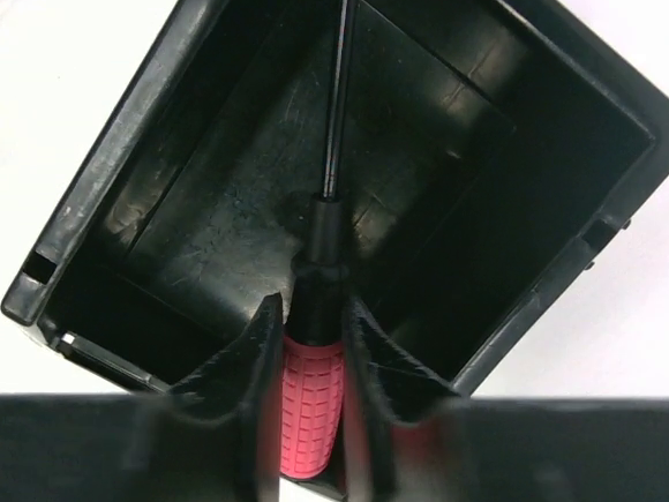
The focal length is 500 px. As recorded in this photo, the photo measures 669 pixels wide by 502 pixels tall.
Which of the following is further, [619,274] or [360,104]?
[619,274]

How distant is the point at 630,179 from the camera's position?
0.127m

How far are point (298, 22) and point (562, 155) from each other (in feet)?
0.337

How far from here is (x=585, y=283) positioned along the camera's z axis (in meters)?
0.219

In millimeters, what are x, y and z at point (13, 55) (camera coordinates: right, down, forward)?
(-119, -72, 179)

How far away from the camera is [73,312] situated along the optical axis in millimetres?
173

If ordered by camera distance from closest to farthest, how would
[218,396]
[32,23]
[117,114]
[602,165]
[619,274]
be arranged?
[218,396], [117,114], [602,165], [32,23], [619,274]

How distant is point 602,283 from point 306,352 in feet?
0.479

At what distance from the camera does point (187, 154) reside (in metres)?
0.189

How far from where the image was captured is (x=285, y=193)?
0.199m

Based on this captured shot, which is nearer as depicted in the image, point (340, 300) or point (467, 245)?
point (340, 300)

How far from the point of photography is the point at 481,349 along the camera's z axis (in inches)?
5.51

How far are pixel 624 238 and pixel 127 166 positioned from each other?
0.649 ft

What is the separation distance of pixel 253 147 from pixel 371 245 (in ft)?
0.204

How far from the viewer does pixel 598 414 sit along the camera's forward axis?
0.115 ft

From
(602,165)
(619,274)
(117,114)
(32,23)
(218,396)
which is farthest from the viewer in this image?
(619,274)

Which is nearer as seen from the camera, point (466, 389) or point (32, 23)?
point (466, 389)

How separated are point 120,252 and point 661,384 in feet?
0.822

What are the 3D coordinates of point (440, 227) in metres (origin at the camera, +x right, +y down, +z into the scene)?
(0.043, -0.009, 0.205)

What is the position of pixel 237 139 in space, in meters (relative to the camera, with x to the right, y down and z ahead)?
(-0.038, -0.043, 0.191)

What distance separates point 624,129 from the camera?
0.128 meters

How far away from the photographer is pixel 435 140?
196 mm

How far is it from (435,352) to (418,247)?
59 mm
